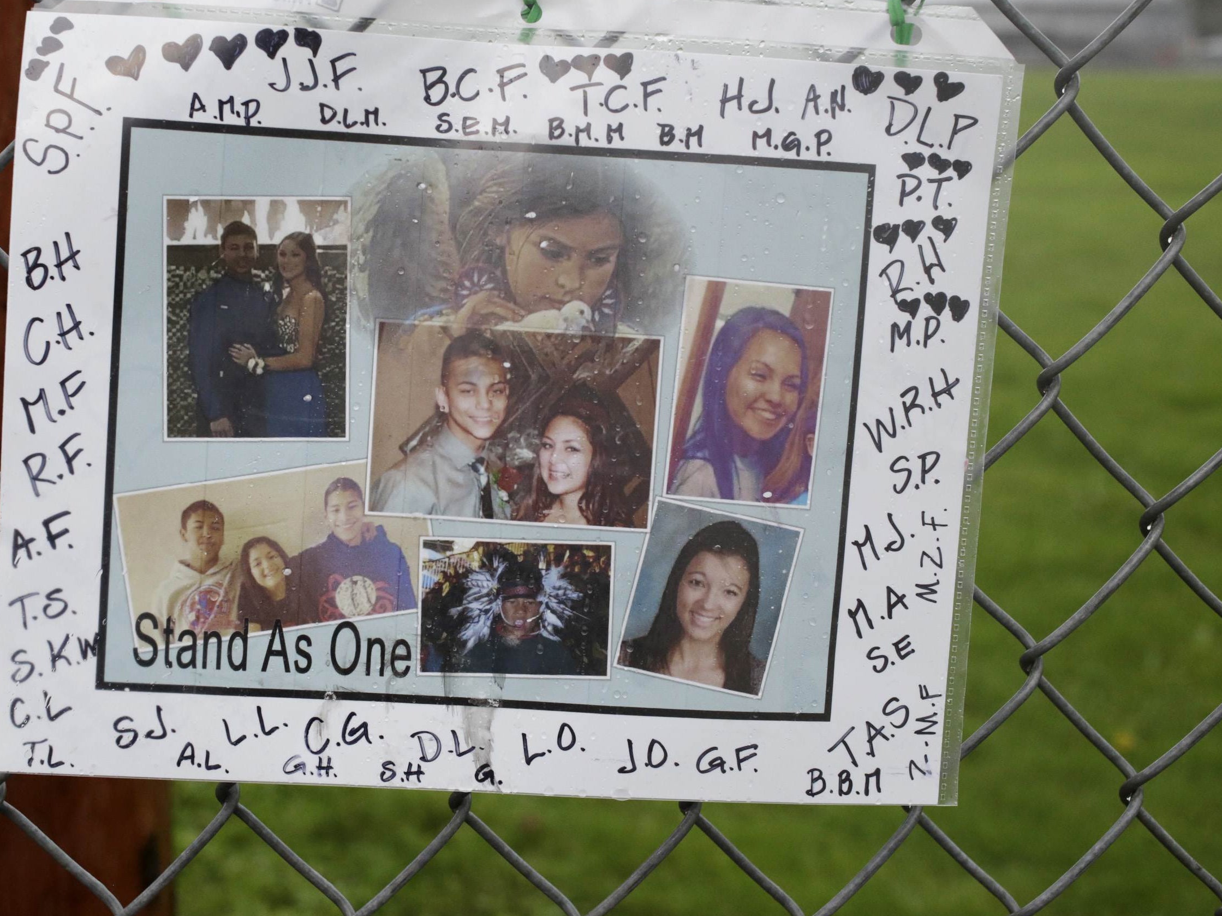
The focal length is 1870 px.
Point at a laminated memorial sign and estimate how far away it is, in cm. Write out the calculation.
Pixel: (495, 390)
Edges: (5, 390), (985, 390)
Size in the image = 985 − 5 = 980 px
Real size ≈ 28.5 cm
Distance from the camera = focal length × real size ÷ size in the image = 1870 × 28.5 ÷ 980 = 54.4 cm
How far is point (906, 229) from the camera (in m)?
0.546
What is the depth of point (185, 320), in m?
0.536
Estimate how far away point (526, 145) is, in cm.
53.4
